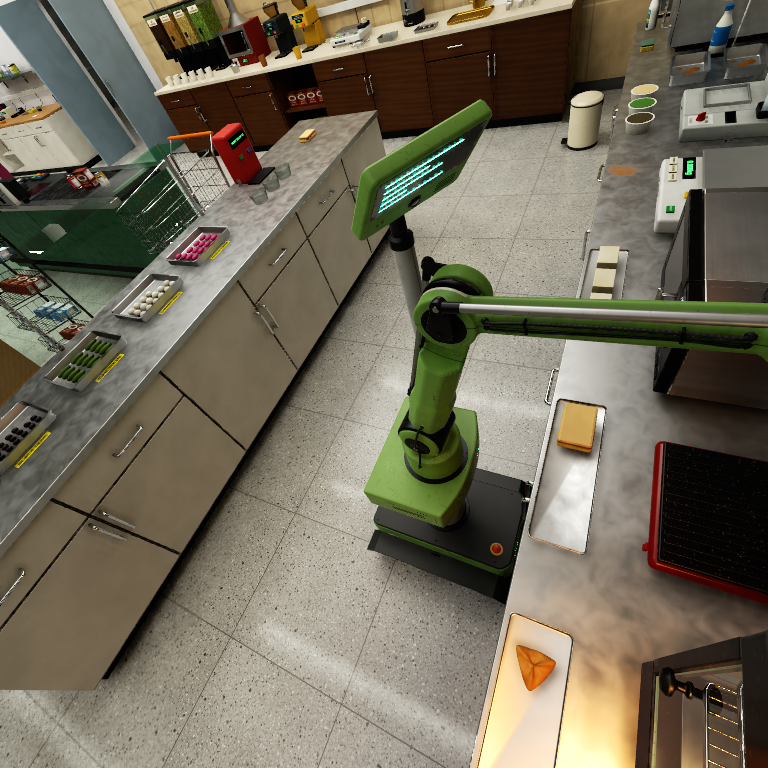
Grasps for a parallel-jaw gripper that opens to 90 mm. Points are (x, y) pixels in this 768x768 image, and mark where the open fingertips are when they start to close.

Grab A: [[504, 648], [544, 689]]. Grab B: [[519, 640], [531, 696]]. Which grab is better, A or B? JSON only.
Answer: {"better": "B", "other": "slips"}

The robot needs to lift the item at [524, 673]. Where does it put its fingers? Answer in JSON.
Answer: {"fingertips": [[514, 640], [551, 682]]}

